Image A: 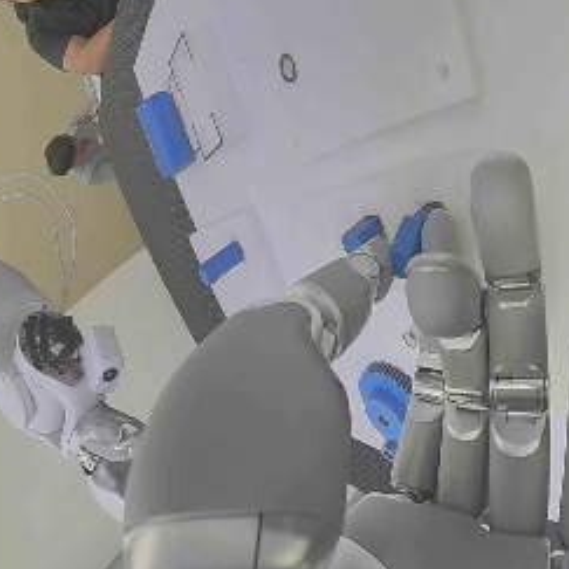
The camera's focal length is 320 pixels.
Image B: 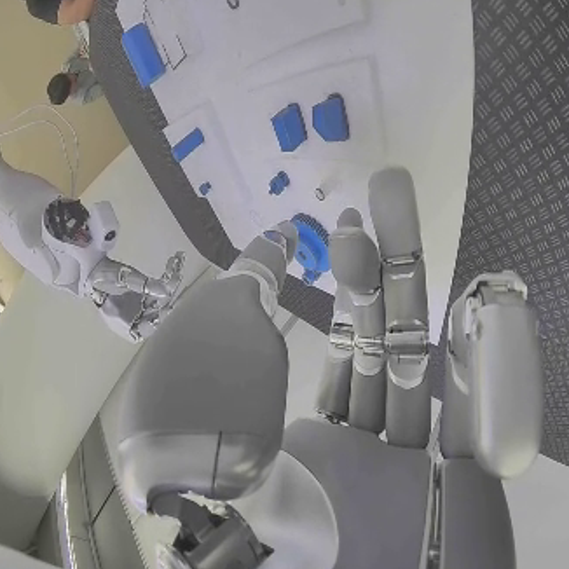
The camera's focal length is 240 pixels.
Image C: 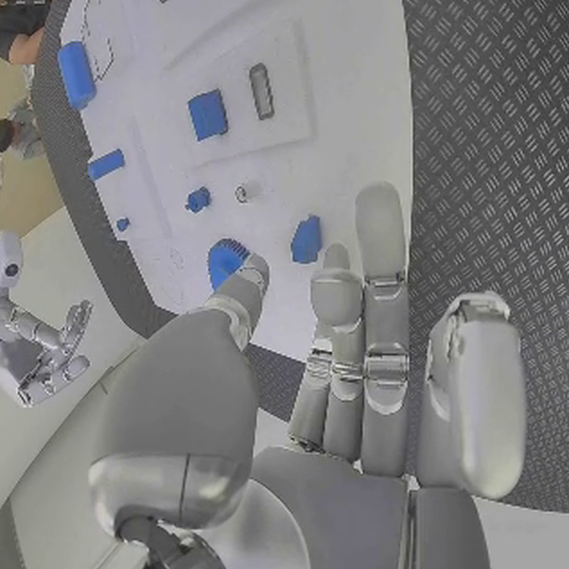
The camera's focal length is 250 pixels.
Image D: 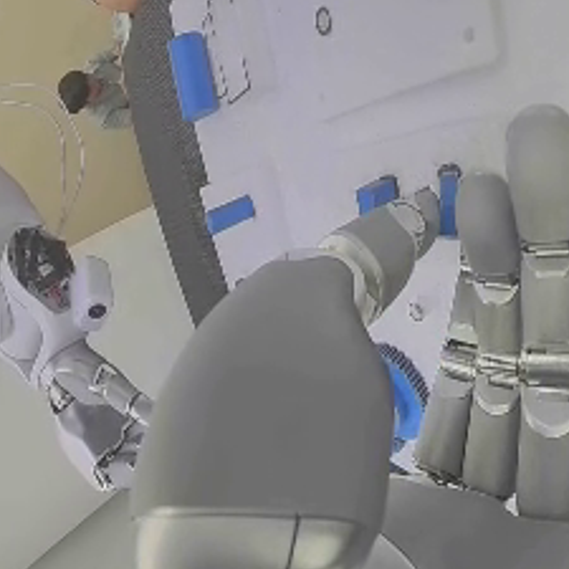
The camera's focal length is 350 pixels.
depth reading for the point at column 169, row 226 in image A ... 45.0 centimetres.
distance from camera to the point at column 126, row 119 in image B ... 44.0 centimetres.
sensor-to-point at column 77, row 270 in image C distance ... 89.3 centimetres.
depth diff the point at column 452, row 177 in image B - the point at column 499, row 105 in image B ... 3.6 centimetres.
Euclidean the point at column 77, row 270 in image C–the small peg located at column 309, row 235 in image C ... 122.2 centimetres.
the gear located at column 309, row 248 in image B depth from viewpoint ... 22.3 centimetres.
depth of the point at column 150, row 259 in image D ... 122.1 centimetres.
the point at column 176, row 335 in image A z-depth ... 122.8 centimetres.
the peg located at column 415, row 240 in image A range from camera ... 11.6 centimetres.
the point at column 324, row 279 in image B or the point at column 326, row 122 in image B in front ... The point at column 326, row 122 in image B.
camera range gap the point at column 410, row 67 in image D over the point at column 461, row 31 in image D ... 2.3 centimetres.
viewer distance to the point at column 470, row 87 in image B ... 7.4 centimetres.
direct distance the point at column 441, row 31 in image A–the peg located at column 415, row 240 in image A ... 6.3 centimetres.
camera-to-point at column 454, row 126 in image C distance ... 8.8 centimetres.
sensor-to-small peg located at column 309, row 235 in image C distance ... 13.9 centimetres.
